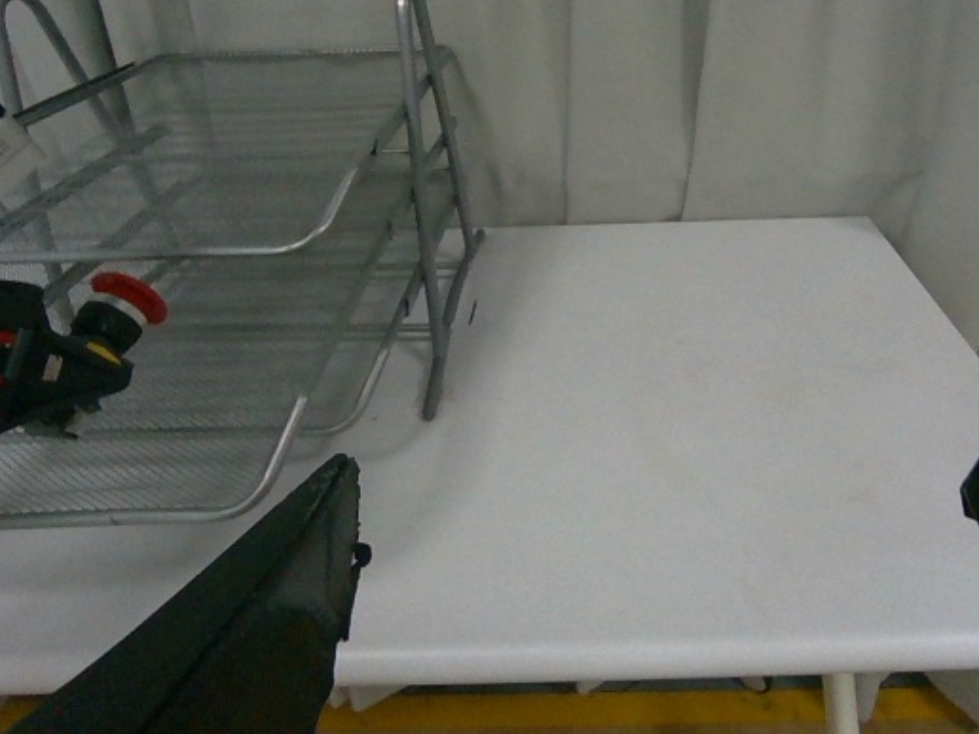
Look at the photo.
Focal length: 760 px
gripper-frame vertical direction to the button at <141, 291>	down
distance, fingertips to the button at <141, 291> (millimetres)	410
